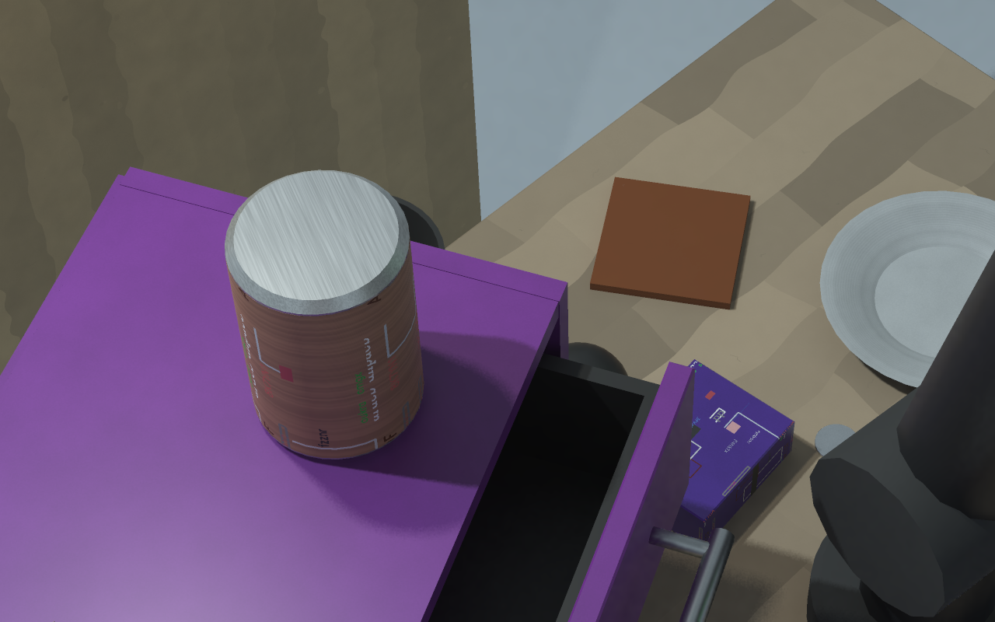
[INFO] the tile @ (671,242) depth (from camera): 1388 mm
[INFO] distance the can @ (326,312) to the tile @ (671,242): 470 mm
[INFO] pixel (589,358) z distance from camera: 1279 mm
[INFO] depth at pixel (598,83): 2522 mm
[INFO] pixel (50,578) range from camera: 1005 mm
